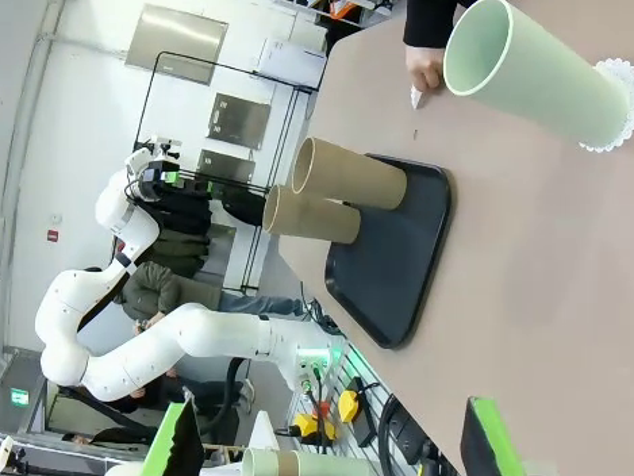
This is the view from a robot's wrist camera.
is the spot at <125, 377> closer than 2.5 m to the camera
Yes

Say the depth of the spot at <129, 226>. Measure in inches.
Estimated at 45.8 in.

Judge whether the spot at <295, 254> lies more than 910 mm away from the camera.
Yes

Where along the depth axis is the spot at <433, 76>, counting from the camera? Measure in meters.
Maybe 0.683 m.

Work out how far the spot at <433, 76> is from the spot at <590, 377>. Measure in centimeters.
Around 48.3 cm.

